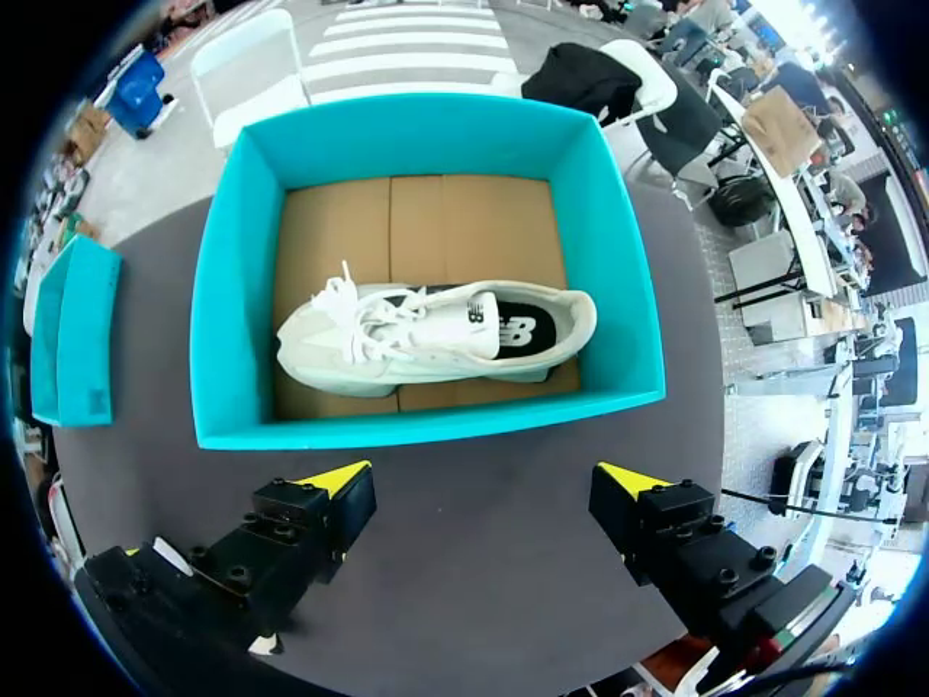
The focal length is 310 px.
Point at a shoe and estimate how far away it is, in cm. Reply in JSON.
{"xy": [363, 340], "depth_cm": 22.2}
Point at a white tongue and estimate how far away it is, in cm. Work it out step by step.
Position in the image: (466, 325)
Endpoints: (405, 325), (498, 325)
Apparent size = 498 - 405 = 93 px
Actual size ≈ 7.1 cm
Depth = focal length · actual size / apparent size = 310 · 7.1 / 93 = 23.7 cm
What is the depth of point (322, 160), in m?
0.259
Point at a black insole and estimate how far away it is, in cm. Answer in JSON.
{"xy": [527, 327], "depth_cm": 26.9}
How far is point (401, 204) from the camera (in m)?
0.323
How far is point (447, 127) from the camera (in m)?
0.251
